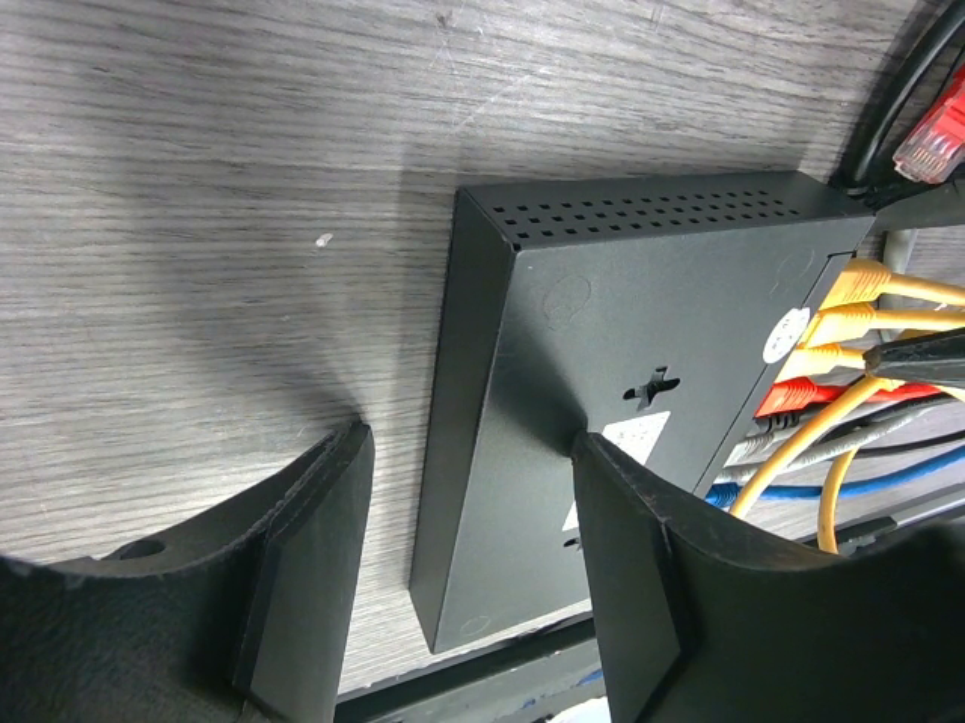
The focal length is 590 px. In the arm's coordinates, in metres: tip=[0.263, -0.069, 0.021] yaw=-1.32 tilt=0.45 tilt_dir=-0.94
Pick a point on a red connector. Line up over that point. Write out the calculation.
Red connector: at (929, 154)
Where the gripper would land: (470, 437)
Error right in the image ≈ 0.119 m
Error up in the image ≈ 0.057 m
Image right, in the arm's axes = (cos(yaw), sin(yaw)) = (cos(-1.32), sin(-1.32)) = (0.248, -0.969)
Image up, in the arm's axes = (-sin(yaw), cos(yaw)) = (0.969, 0.248)
Move = error right × image right + error up × image up = 0.119 × (0.248, -0.969) + 0.057 × (0.969, 0.248) = (0.085, -0.101) m
New position = tip + move = (0.263, -0.069) + (0.085, -0.101) = (0.348, -0.170) m
Distance to move = √(0.085² + (-0.101)²) = 0.132 m
Already lined up (within 0.02 m)? 0.132 ≥ 0.02, so no
